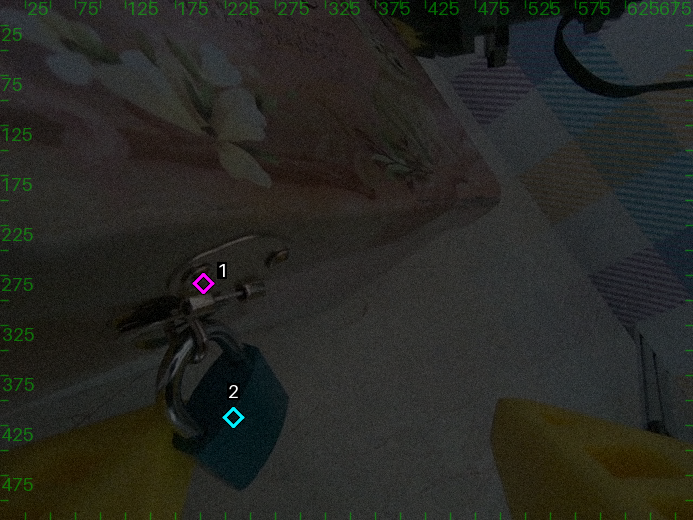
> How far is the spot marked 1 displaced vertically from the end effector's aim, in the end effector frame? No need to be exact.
Go 0.04 m up.
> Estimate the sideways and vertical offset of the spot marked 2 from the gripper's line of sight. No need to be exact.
Needs 0.02 m left and 0.01 m up to point at the spot marked 2.
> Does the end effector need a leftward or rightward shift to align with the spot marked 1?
That's left.
